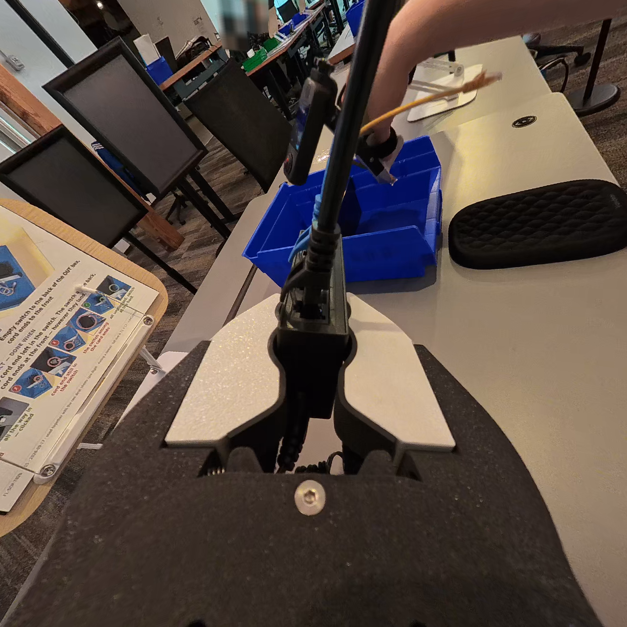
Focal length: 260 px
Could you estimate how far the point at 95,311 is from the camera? Approximately 35.2 centimetres.
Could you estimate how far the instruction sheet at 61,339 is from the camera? Approximately 32.3 centimetres.
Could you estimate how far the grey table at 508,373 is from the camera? Approximately 26.7 centimetres.
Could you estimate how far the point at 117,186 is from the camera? Approximately 92.0 centimetres.
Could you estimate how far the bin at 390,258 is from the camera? Approximately 35.9 centimetres.
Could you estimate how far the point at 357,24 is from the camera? Approximately 141.6 centimetres.
